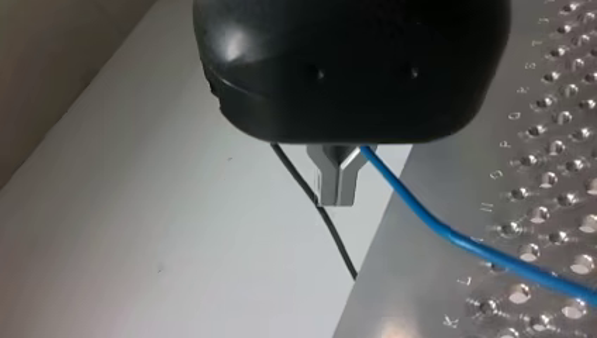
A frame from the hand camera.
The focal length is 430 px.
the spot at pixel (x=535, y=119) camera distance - 9 inches
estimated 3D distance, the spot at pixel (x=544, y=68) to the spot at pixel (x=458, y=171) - 3 inches
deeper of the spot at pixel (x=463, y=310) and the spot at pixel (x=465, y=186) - the spot at pixel (x=465, y=186)
